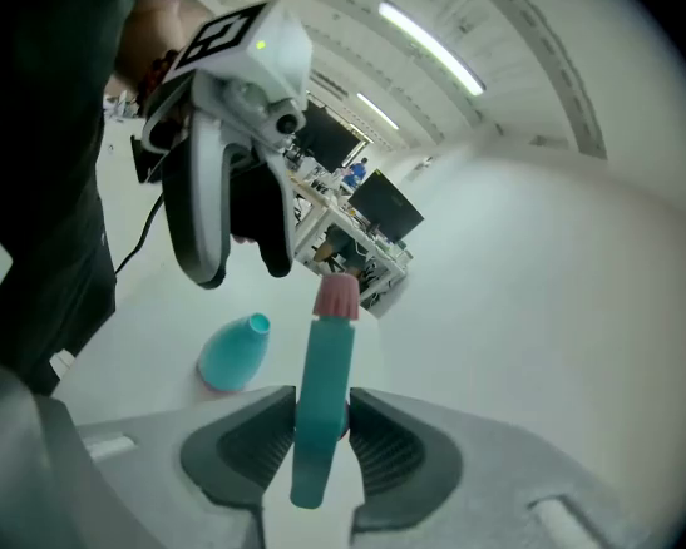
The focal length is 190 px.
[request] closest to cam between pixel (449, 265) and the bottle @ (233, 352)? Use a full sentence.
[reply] Of pixel (449, 265) and the bottle @ (233, 352), nearest the camera position is the bottle @ (233, 352).
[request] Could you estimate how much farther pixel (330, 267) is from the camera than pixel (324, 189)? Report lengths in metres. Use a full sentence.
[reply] In this image, pixel (330, 267) is behind pixel (324, 189) by roughly 0.80 m.
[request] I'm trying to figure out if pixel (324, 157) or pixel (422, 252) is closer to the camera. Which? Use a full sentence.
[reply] For pixel (324, 157) versus pixel (422, 252), closer to the camera is pixel (324, 157).
